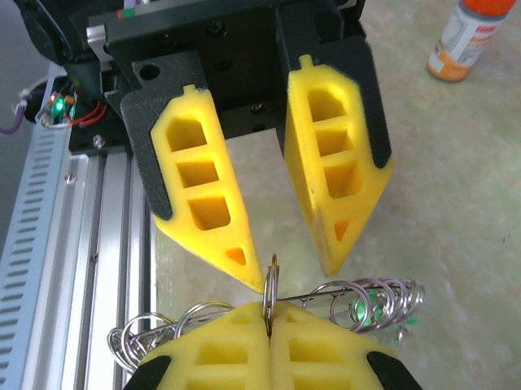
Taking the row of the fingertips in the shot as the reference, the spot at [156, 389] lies below it.
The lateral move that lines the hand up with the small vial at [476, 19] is 9 in to the right.
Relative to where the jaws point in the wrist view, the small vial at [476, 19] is 4 in up.
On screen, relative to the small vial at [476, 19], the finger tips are lower.
